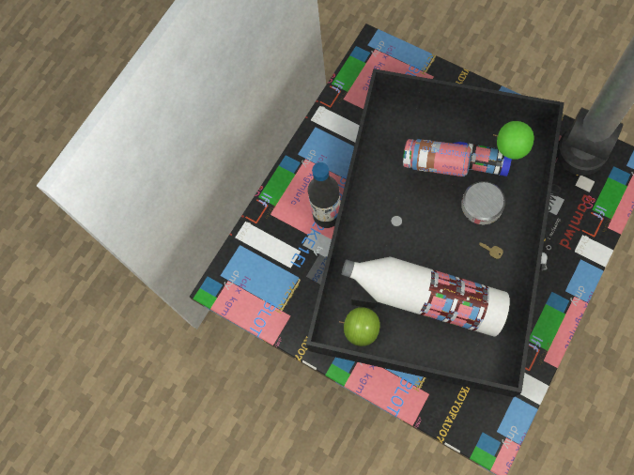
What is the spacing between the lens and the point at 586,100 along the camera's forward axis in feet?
7.419

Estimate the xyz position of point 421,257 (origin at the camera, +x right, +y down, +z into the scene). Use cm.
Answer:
(21.1, 4.1, 149.0)

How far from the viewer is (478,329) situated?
1375 millimetres

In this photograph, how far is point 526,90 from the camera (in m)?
2.286

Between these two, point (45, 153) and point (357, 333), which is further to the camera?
point (45, 153)

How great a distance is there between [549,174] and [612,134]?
0.138 meters

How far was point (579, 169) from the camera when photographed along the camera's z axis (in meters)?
1.500

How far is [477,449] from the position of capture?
4.495 ft

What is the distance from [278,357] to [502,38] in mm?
1234

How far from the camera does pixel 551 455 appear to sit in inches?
76.50

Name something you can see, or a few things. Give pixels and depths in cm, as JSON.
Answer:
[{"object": "can", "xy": [483, 203], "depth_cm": 148.1}, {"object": "bottle", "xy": [432, 294], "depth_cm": 134.6}, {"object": "jar", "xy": [437, 157], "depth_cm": 145.4}]

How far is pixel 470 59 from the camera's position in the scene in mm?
2334

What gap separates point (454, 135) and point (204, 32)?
575mm

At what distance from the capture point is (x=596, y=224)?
149.1 centimetres

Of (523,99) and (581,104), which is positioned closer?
(523,99)

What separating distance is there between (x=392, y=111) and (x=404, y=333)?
1.602 ft

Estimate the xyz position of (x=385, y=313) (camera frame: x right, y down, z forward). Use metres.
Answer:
(0.136, 0.149, 1.459)
